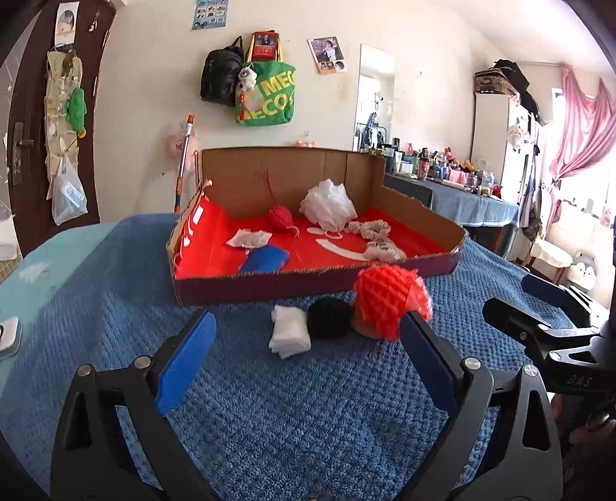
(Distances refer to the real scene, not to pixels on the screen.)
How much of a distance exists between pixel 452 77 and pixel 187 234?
7.773ft

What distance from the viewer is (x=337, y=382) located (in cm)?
15.1

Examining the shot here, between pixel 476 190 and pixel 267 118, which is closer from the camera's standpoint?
pixel 267 118

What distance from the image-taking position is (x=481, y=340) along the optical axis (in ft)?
0.584

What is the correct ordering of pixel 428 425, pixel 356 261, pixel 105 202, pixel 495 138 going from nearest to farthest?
pixel 428 425, pixel 356 261, pixel 105 202, pixel 495 138

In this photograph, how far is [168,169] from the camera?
1.193m

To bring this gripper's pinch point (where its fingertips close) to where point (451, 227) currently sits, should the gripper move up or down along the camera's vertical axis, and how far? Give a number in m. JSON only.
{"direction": "up", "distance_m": 0.061}

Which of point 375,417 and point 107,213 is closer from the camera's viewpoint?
point 375,417

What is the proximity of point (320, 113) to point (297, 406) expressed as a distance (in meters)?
1.510

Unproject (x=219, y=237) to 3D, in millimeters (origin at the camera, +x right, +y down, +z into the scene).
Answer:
(-125, -13, 327)

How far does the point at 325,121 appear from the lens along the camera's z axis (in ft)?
4.428

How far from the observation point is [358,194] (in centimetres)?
49.1

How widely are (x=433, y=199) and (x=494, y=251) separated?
3.570 ft

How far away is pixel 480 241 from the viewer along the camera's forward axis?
161.7 cm

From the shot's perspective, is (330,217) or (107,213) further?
(107,213)

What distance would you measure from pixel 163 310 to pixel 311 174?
355 millimetres

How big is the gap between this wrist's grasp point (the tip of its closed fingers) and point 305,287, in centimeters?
10.0

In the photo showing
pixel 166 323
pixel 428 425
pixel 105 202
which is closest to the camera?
pixel 428 425

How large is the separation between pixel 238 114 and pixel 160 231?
0.982m

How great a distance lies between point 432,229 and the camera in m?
0.335

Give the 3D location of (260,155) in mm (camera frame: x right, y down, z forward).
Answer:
(-83, -163, 405)

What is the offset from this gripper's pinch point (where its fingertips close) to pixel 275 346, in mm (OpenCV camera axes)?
(-22, 38, 31)

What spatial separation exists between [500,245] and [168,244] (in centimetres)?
212.8

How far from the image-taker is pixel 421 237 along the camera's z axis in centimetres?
36.0

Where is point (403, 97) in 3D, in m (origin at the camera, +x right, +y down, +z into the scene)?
(0.722, -1.101, 1.404)

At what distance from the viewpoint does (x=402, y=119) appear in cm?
147.7

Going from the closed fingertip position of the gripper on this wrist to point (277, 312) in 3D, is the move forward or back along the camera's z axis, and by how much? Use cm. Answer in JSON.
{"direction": "forward", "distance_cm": 6.4}
